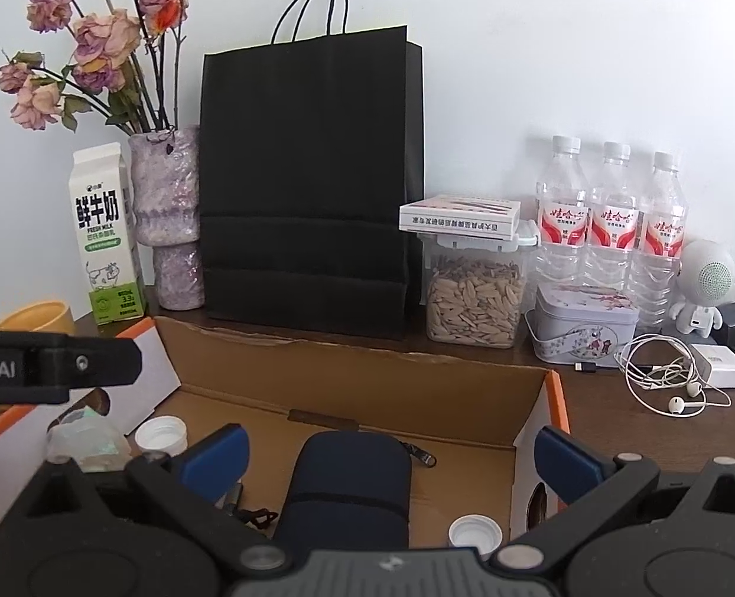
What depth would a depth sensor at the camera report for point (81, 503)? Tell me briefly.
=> That's 6.0cm.
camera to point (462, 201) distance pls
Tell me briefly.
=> I'd say 43.0cm.
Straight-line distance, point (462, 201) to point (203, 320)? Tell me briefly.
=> roughly 34.2cm
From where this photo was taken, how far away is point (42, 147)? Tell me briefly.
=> Its depth is about 67.9cm.
